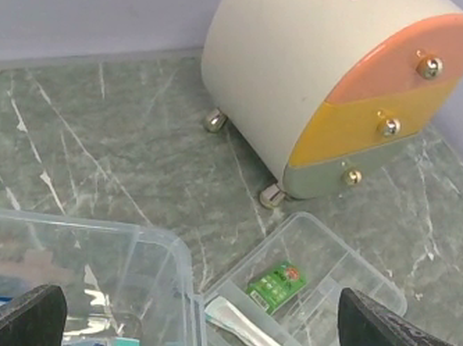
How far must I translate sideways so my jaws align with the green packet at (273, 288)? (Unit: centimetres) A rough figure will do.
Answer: right 5 cm
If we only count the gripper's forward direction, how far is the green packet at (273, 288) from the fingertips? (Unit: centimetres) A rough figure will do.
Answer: 22 cm
